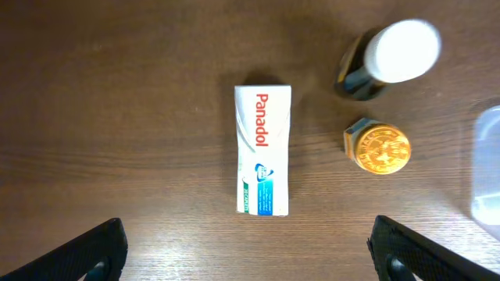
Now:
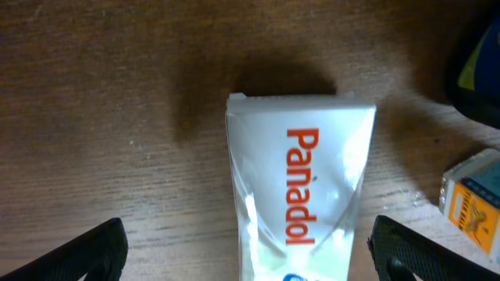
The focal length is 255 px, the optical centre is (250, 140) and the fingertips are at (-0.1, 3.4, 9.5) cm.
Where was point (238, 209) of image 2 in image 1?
[237, 129]
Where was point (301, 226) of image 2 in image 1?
[262, 137]
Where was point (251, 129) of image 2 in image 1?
[242, 93]
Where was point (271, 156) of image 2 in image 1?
[249, 104]
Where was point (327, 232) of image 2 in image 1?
[275, 142]
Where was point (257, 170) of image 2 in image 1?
[244, 110]
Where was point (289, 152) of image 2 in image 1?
[257, 103]
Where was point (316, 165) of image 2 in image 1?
[267, 108]
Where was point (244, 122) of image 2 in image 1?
[241, 91]
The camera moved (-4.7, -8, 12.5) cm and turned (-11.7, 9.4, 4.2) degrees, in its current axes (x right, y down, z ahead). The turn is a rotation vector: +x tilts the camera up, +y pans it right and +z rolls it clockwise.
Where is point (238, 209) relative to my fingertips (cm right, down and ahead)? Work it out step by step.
Same point in image 1: (237, 129)
Lens distortion: small
Corrected for the turn = (237, 129) rotated by (11.7, -9.4, -4.2) degrees = (190, 77)
Shift in y = 77 - 209 = -132 px
Pixels from centre = 77 - 140 = -63 px
Depth = (focal length * move down - pixels from centre * move ahead) / shift = (255 * (-8) - (-63) * 12.5) / (-132) = (-2040 - (-787.5)) / (-132) = -1252.5 / (-132) = 9.5 cm
Right of the camera = (x - centre x) * depth / focal length = (238 - 250) * 9.5 / 255 = -0.4 cm
Down from the camera = (y - centre y) * depth / focal length = (209 - 140) * 9.5 / 255 = 2.6 cm
From the fingertips = (right, down, depth) - fingertips = (-0.4, 2.6, 9.5) - (-0.1, 3.4, 9.5) = (-0.3, -0.8, 0.0) cm
Would closing now pinch that exact spot? yes
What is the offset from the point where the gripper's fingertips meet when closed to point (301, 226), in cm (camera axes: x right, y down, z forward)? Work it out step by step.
Same point in image 1: (262, 137)
Lens distortion: small
Corrected for the turn = (262, 137) rotated by (11.7, -9.4, -4.2) degrees = (217, 84)
Shift in y = 84 - 226 = -142 px
Pixels from centre = 84 - 140 = -56 px
Depth = (focal length * move down - pixels from centre * move ahead) / shift = (255 * (-8) - (-56) * 12.5) / (-142) = (-2040 - (-700)) / (-142) = -1340 / (-142) = 9.4 cm
Right of the camera = (x - centre x) * depth / focal length = (301 - 250) * 9.4 / 255 = 1.9 cm
Down from the camera = (y - centre y) * depth / focal length = (226 - 140) * 9.4 / 255 = 3.2 cm
From the fingertips = (right, down, depth) - fingertips = (1.9, 3.2, 9.4) - (-0.1, 3.4, 9.5) = (2.0, -0.2, -0.1) cm
Would closing now pinch that exact spot? yes
